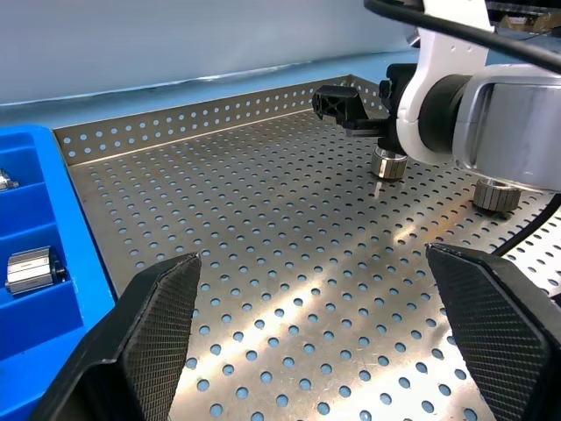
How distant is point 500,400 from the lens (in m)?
0.073

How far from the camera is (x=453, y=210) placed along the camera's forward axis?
0.368 metres

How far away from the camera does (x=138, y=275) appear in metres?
0.082

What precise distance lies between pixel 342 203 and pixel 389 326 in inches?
5.86

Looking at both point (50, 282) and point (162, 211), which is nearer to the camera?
point (50, 282)

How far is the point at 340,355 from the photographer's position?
0.232 m

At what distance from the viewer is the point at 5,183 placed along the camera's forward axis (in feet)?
0.937

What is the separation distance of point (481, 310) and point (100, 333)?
0.264ft

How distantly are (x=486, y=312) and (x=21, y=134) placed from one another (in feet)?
1.204

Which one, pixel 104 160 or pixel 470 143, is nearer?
pixel 470 143

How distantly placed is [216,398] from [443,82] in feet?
0.800

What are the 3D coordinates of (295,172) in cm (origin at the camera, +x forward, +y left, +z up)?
(41.0, -1.4, 4.8)

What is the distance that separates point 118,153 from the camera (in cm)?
42.1

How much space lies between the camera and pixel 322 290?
272 millimetres

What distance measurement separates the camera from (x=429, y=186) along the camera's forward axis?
0.403 metres

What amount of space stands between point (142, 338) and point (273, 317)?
192 millimetres

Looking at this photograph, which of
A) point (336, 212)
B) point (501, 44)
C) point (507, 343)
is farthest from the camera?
point (336, 212)

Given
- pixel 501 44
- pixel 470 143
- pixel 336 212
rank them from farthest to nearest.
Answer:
pixel 336 212, pixel 470 143, pixel 501 44

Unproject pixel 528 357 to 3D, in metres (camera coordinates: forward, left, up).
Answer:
(0.065, -0.045, -0.027)

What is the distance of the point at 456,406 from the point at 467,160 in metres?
0.147

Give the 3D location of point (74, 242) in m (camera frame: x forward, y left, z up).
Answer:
(0.204, 0.124, -0.017)

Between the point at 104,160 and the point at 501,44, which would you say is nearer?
the point at 501,44

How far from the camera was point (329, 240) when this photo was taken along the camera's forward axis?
31.9cm
